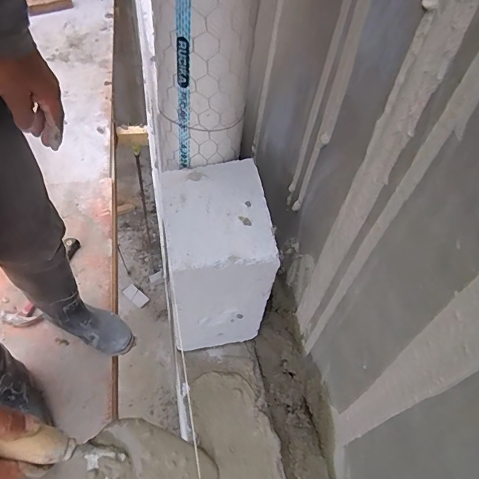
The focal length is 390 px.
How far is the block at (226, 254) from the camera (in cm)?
43.7
